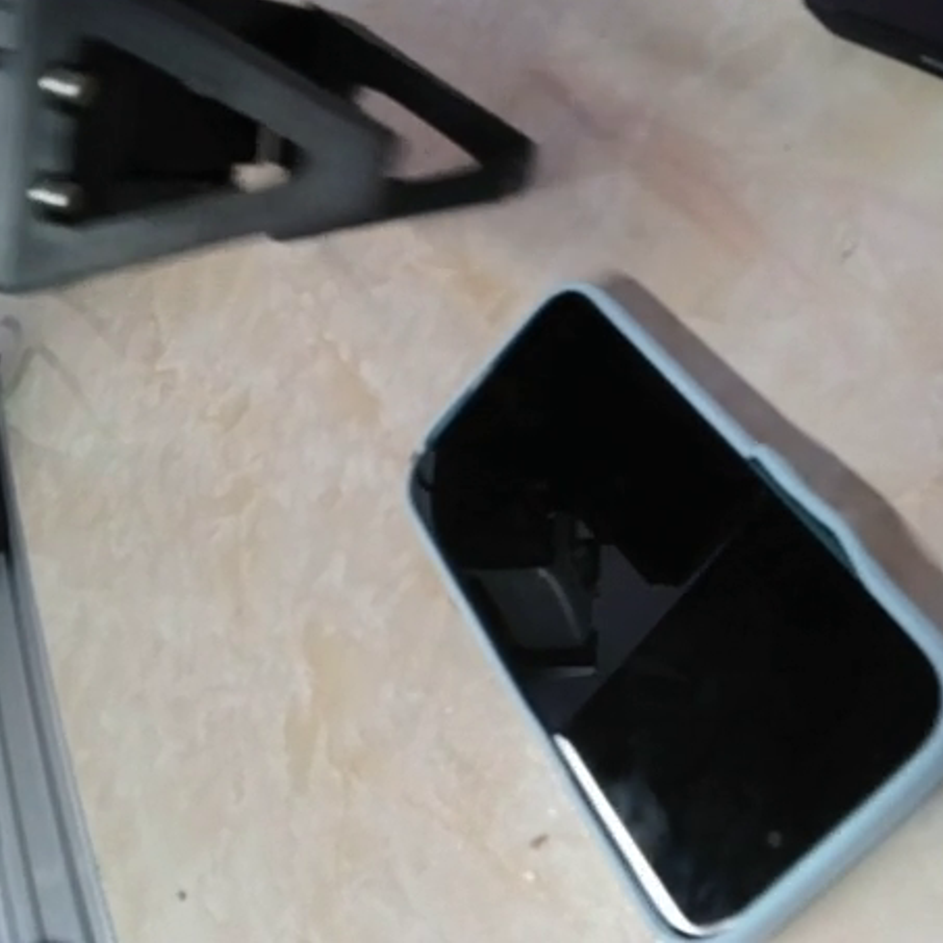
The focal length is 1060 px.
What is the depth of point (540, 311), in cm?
26.3
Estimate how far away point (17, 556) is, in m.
0.470
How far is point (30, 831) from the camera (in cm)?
37.6
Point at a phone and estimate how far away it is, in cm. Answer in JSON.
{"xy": [740, 694], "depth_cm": 19.0}
